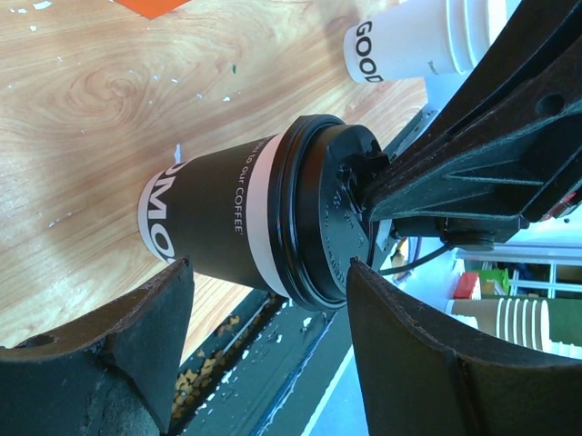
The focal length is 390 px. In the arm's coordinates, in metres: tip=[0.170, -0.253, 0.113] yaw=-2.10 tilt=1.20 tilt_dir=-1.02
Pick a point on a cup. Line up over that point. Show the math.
Cup: at (245, 209)
Spot straight below the gripper: (269, 267)
Gap right in the picture ≈ -0.001 m
Gap up in the picture ≈ 0.023 m
Picture right, in the arm's axes = (cos(yaw), sin(yaw)) = (cos(-2.10), sin(-2.10)) = (-0.505, -0.863)
Picture up, in the arm's axes = (-sin(yaw), cos(yaw)) = (0.863, -0.505)
Move = gap right · picture right + gap up · picture up = -0.001 · (-0.505, -0.863) + 0.023 · (0.863, -0.505) = (0.020, -0.011) m
Goal = tip + move = (0.170, -0.253) + (0.020, -0.011) = (0.190, -0.264) m
Length of the move = √(0.020² + (-0.011)²) = 0.023 m
Lined up before moving (within 0.02 m)? 0.023 ≥ 0.02, so no
